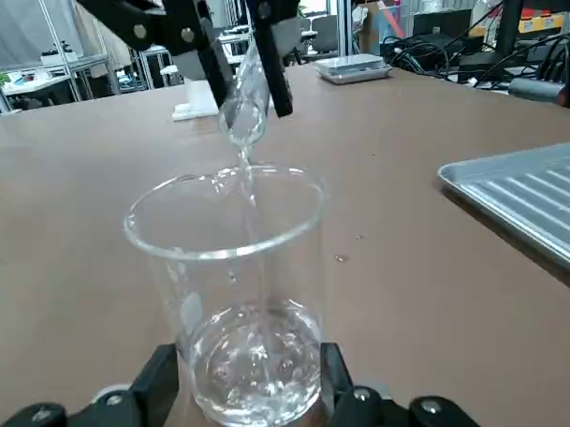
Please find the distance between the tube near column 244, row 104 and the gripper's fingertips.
118 mm
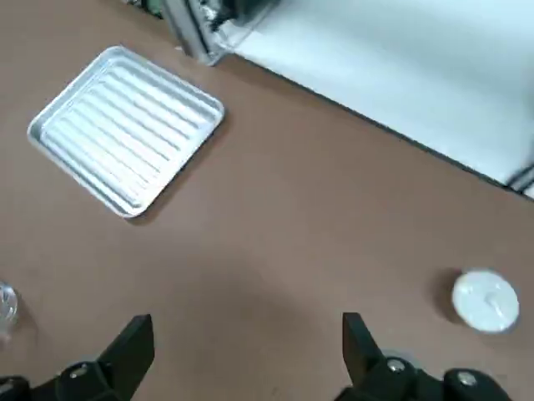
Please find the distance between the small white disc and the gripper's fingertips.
235 mm
